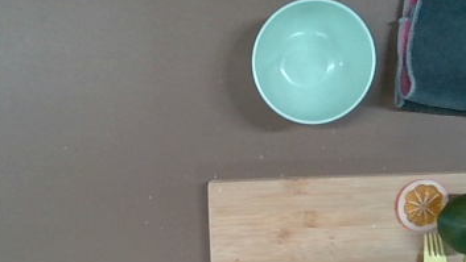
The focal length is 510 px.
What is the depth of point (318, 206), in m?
0.558
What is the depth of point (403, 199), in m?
0.554
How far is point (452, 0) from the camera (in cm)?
51.9
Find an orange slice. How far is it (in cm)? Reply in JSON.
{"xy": [421, 202], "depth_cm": 55.4}
